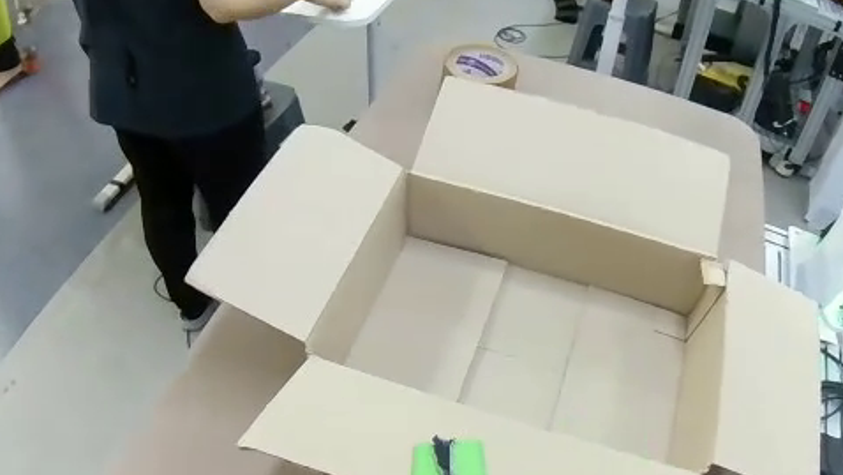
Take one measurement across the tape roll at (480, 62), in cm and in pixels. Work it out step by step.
Actual size ≈ 10.9 cm
Edges: (447, 57), (518, 71)
Apparent size = √((518 − 447)² + (71 − 57)²) = 72 px
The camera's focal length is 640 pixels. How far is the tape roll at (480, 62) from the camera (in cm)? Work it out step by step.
Depth = focal length × actual size ÷ apparent size = 640 × 10.9 ÷ 72 = 96.9 cm
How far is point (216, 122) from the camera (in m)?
1.10
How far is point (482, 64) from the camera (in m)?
0.93
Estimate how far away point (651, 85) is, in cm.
253.3
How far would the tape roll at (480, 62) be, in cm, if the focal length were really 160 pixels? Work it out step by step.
Depth = focal length × actual size ÷ apparent size = 160 × 10.9 ÷ 72 = 24.2 cm
